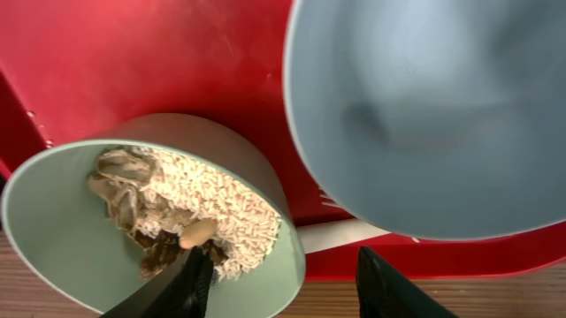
- quick check: the red tray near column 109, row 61 left or right of the tool tip
= left
- Robot, how far forward along the gripper's axis is the red tray from your fingertips (cm)?
= 5.3
- Determine, in the wrist camera frame, whether the TCP must shift up or down to point straight at the red tray.
= up
